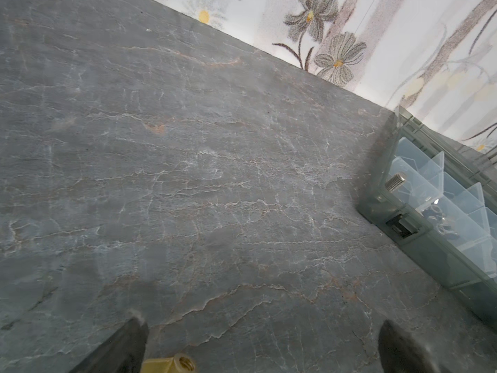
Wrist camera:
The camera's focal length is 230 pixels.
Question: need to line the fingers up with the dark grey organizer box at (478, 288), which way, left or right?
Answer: Right.

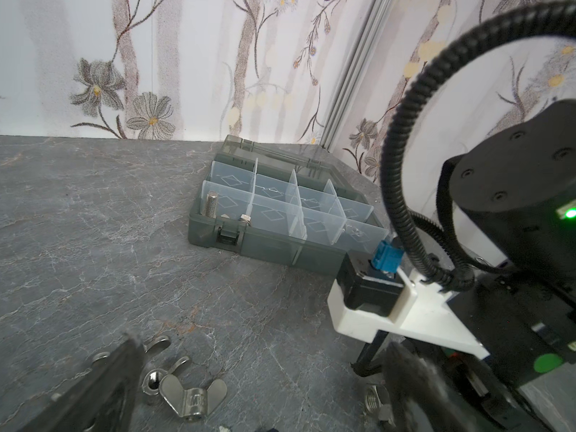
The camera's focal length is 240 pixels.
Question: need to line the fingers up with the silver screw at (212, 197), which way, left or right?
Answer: Left.

